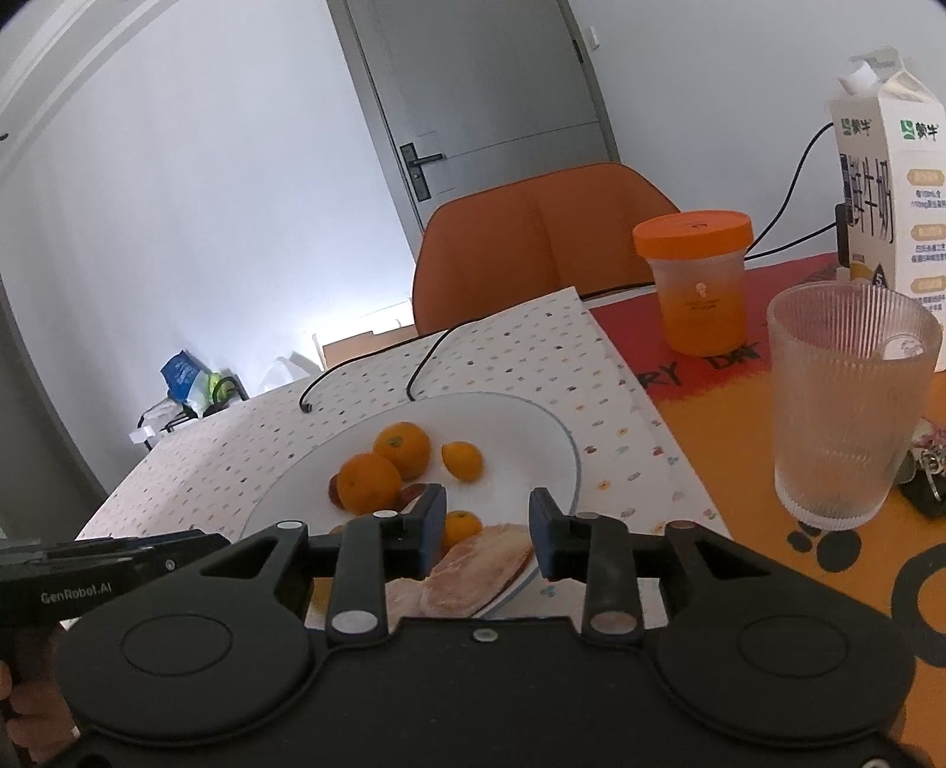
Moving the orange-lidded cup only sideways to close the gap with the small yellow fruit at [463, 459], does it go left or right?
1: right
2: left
2
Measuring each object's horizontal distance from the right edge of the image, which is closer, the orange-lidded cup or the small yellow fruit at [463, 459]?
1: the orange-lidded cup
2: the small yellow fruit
1
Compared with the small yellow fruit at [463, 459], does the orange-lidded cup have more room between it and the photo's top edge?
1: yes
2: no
2
